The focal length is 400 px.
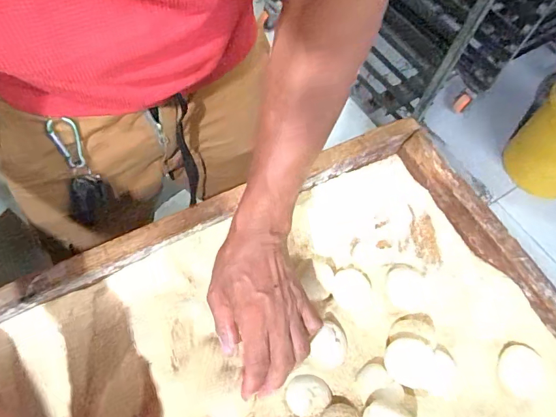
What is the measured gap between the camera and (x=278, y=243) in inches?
14.48

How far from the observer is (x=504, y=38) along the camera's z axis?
50.51 inches

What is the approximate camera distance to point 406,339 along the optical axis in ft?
1.372

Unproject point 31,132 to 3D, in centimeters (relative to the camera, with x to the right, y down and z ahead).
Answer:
(-27.3, -8.4, 44.1)

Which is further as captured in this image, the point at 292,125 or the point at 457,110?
the point at 457,110

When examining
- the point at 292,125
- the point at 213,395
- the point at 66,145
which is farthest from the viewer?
the point at 66,145

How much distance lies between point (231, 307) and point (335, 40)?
0.235 metres

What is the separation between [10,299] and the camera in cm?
39.2

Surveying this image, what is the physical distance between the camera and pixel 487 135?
158.2cm

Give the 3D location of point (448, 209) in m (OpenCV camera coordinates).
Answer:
(0.217, 0.002, 0.524)

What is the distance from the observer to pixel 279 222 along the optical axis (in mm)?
369

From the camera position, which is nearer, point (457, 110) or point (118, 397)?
point (118, 397)

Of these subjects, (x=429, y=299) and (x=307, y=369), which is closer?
(x=307, y=369)

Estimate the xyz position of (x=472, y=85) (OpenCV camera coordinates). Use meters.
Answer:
(0.657, -0.412, 1.415)

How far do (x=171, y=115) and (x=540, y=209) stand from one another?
157.1cm

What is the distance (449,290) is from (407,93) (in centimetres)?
90.4

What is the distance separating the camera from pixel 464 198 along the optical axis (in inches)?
19.75

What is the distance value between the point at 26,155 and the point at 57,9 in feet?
0.868

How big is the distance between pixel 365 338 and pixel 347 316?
3.1 cm

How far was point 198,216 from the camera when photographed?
45.0 cm

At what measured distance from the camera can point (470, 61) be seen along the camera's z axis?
143.2cm

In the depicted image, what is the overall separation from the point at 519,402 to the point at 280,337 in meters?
0.289

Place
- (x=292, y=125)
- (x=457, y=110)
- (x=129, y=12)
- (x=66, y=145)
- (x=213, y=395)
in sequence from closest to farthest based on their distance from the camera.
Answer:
(x=129, y=12), (x=292, y=125), (x=213, y=395), (x=66, y=145), (x=457, y=110)
